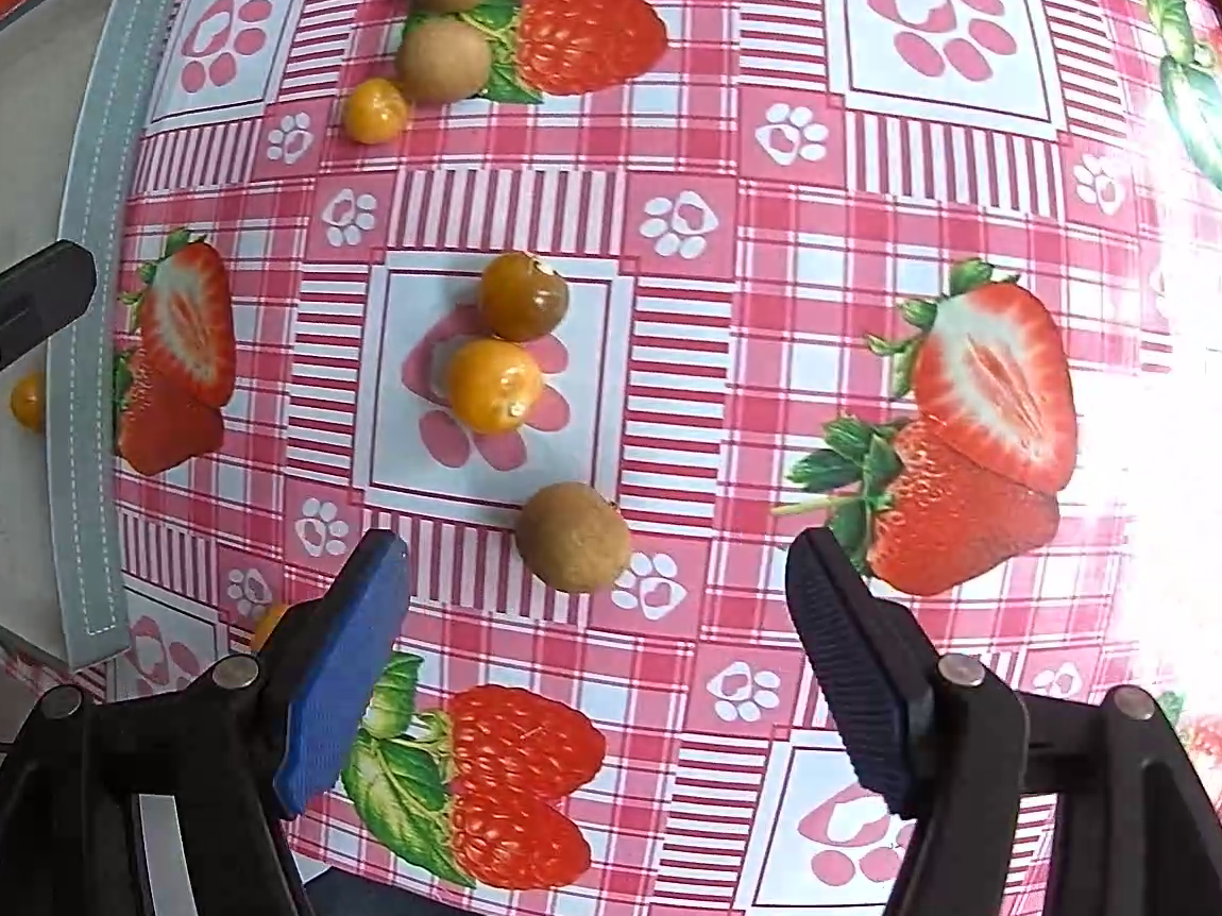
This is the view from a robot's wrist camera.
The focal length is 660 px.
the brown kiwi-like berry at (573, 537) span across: 3 centimetres
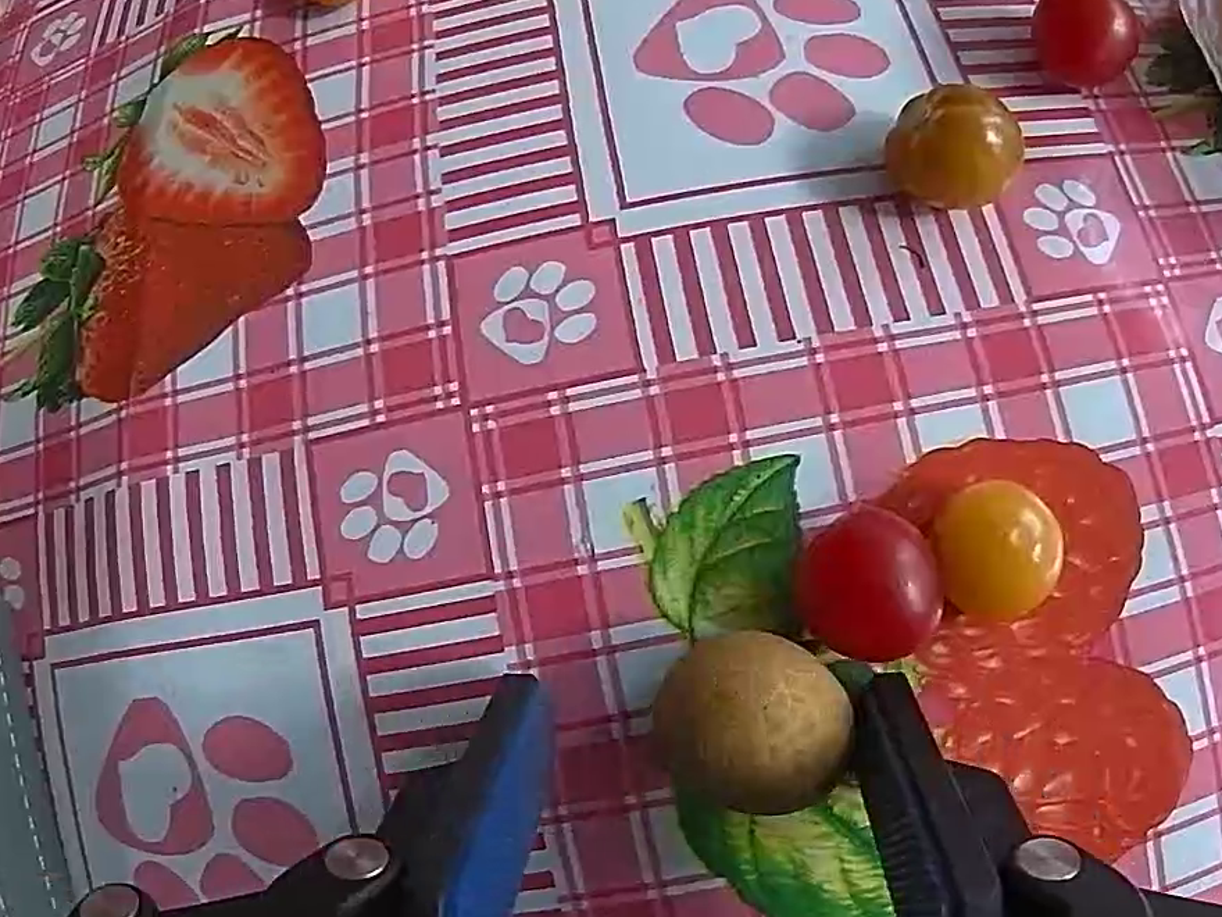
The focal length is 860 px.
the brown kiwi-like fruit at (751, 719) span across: 3 centimetres
